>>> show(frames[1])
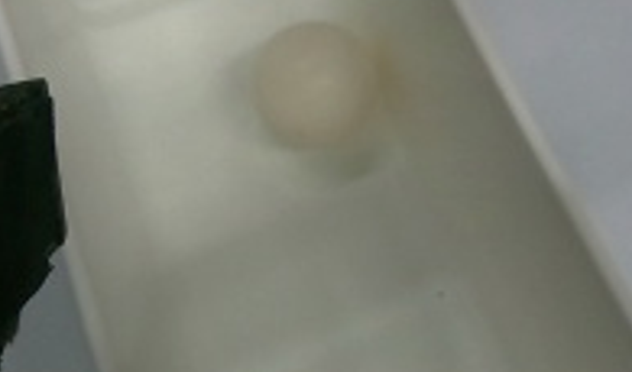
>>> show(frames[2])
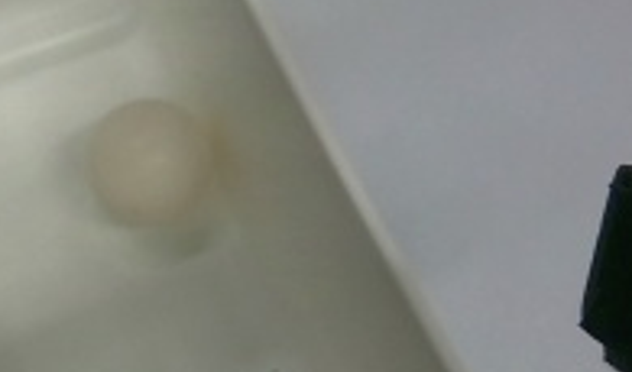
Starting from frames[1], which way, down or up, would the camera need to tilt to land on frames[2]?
up
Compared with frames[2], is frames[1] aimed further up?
no
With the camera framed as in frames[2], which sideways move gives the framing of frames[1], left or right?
left
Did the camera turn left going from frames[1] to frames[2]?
no
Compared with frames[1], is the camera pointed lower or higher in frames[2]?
higher
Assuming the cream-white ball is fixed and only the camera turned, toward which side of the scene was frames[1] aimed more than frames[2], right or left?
left
